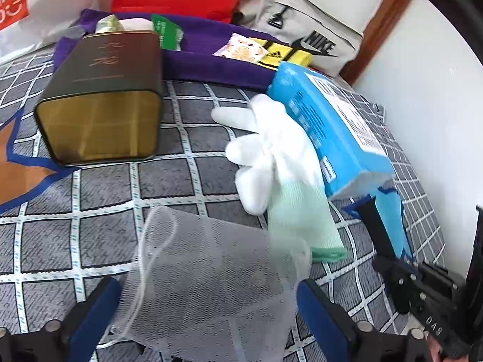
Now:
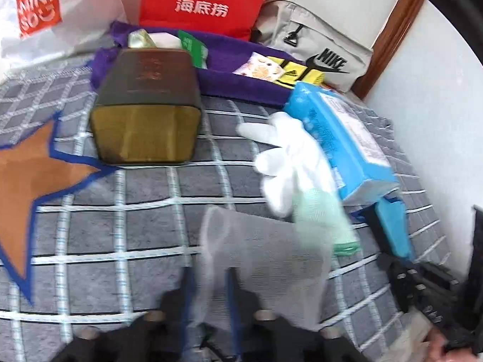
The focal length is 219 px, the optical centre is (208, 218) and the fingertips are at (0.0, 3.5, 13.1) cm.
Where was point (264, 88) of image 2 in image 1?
[244, 70]
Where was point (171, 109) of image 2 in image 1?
[129, 96]
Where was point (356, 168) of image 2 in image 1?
[349, 157]
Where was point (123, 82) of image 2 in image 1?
[76, 70]
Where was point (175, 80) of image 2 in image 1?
[134, 63]
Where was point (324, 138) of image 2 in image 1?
[312, 123]
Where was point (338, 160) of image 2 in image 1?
[329, 148]
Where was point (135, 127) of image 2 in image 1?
[91, 120]
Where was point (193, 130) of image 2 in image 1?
[154, 118]
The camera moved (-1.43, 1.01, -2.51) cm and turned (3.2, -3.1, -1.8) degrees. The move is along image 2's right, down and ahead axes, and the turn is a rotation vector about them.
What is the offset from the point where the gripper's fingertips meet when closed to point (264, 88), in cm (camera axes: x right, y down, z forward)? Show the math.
In image 1: (244, 70)
Lens distortion: too large to triangulate
Depth ≈ 23.6 cm
Right of the camera ≈ 7.0 cm
Down from the camera ≈ -16.5 cm
Offset = (right, down, depth) − fingertips = (7.0, -16.5, 23.6) − (0.0, 3.5, 13.1) = (7.0, -20.0, 10.5) cm
If I closed now, would that point be between the fingertips? no
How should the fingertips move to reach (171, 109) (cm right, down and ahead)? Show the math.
In image 1: (129, 96)
Lens distortion: too large to triangulate
Depth ≈ 12.9 cm
Right of the camera ≈ -2.4 cm
Down from the camera ≈ -7.1 cm
Offset = (right, down, depth) − fingertips = (-2.4, -7.1, 12.9) − (0.0, 3.5, 13.1) = (-2.4, -10.6, -0.2) cm
If I closed now, would that point be between the fingertips? no
